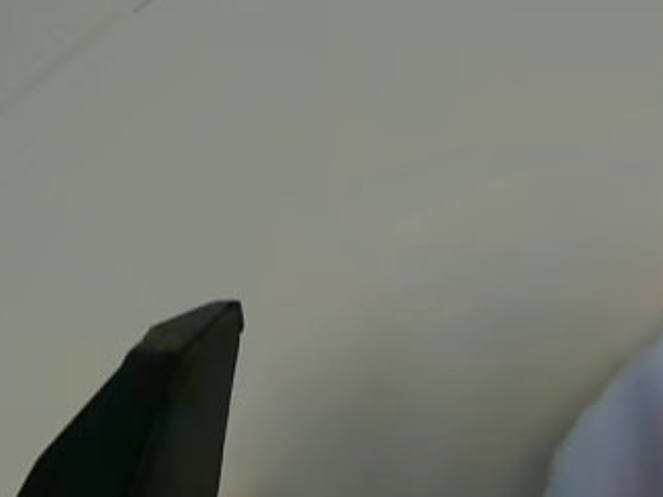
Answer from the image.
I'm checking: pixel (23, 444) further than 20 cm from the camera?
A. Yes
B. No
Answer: A
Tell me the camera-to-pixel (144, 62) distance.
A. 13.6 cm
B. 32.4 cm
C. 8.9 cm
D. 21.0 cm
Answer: B
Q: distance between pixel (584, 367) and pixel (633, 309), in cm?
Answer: 2.0 cm
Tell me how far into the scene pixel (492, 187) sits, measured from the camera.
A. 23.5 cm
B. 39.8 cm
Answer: A
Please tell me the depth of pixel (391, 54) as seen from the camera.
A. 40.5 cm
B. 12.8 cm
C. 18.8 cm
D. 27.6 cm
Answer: D
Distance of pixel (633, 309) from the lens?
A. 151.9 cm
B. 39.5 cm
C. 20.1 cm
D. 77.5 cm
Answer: C
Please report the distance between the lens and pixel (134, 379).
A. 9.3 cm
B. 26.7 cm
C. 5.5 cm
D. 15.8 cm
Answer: A
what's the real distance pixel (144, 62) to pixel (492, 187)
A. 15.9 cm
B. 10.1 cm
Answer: A
